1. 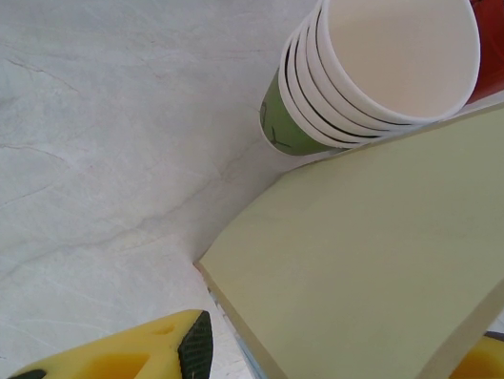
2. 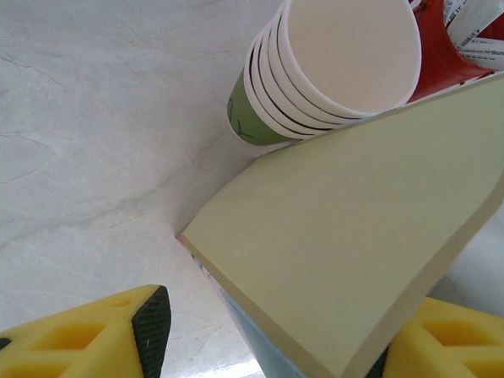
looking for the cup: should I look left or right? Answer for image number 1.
right

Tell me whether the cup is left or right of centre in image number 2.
right

